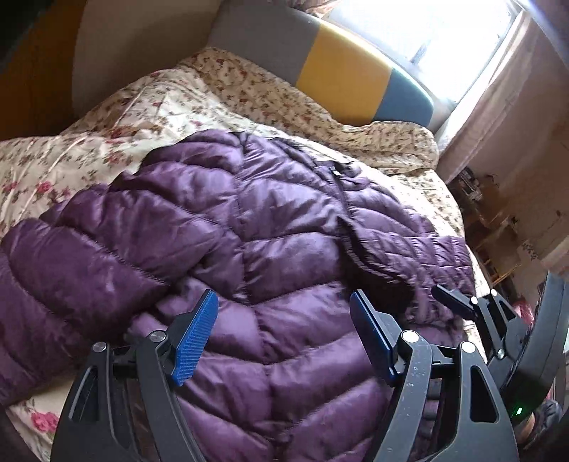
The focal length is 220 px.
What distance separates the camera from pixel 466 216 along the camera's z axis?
126.0cm

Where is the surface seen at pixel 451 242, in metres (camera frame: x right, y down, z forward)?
(0.309, 0.008, 0.320)

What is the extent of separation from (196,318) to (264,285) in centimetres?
9.1

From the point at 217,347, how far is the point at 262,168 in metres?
0.173

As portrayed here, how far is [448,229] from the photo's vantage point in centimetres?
58.1

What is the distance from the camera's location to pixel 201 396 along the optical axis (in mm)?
95

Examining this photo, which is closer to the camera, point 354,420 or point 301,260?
point 354,420

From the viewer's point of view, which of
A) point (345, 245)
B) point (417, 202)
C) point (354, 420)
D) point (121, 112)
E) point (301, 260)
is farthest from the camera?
point (417, 202)

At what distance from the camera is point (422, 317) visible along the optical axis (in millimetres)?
211

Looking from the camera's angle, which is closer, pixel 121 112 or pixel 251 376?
pixel 251 376

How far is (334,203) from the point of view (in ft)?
0.906

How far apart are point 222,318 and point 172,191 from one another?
0.306 ft

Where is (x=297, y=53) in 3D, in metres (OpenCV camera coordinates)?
(0.048, -0.668, 0.582)

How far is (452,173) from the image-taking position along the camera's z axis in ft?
3.625

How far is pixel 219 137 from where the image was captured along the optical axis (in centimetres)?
20.7

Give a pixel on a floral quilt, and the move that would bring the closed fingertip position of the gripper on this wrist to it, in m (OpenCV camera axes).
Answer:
[178,95], offset (-0.239, -0.357, 0.243)

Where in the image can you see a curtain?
(497, 88)

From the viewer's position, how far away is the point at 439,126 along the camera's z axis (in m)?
1.062

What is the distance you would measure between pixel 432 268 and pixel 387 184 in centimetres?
44.2
